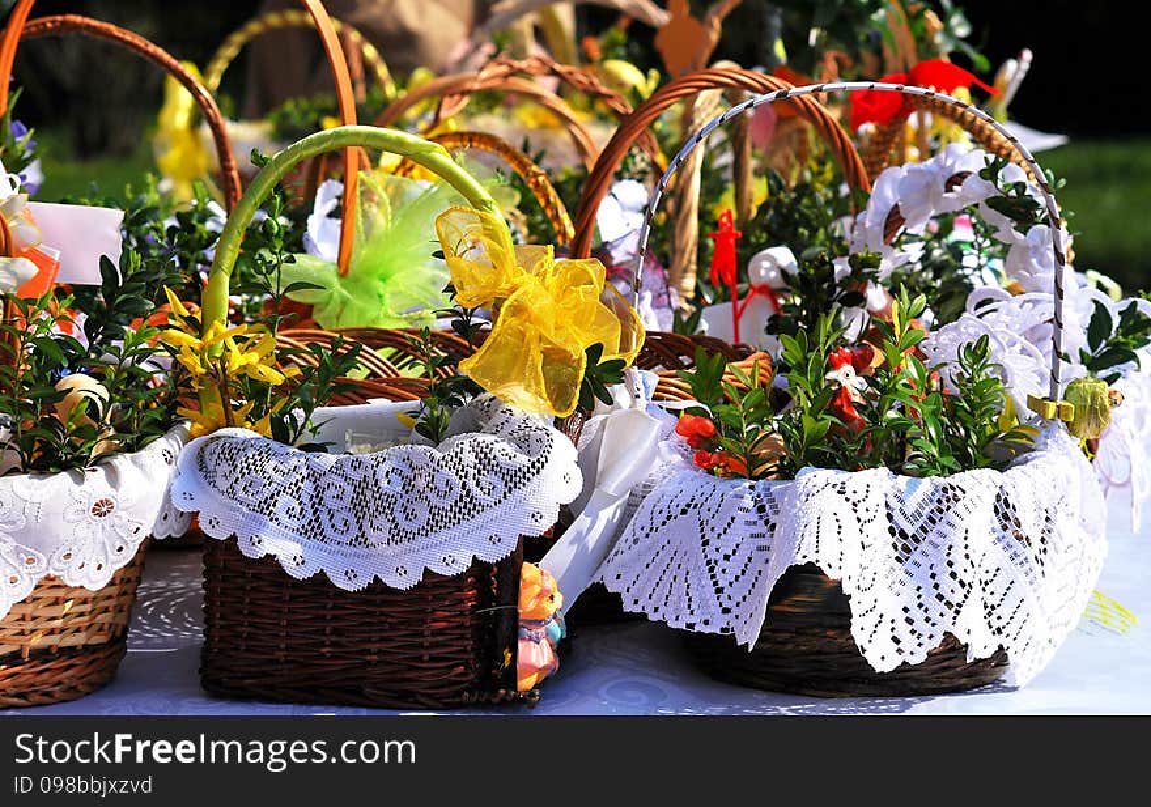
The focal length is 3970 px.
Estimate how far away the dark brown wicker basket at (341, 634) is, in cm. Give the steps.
Opposite edges: (203, 618), (519, 626)
Actual size ~ 23.8 cm
Size in pixels = sqrt((519 - 203)**2 + (626 - 618)**2) = 316 px
Depth = focal length * actual size / size in pixels = 3970 * 23.8 / 316 = 299.0 cm
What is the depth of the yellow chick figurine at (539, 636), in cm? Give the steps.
Opposite edges: (529, 562), (528, 693)
Actual size ~ 9.9 cm
Size in pixels = sqrt((529 - 528)**2 + (693 - 562)**2) = 131 px
Depth = focal length * actual size / size in pixels = 3970 * 9.9 / 131 = 300.0 cm
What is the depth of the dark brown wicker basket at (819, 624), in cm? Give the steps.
Opposite edges: (683, 634), (1006, 664)
Actual size ~ 24.8 cm
Size in pixels = sqrt((1006 - 683)**2 + (664 - 634)**2) = 324 px
Depth = focal length * actual size / size in pixels = 3970 * 24.8 / 324 = 303.9 cm
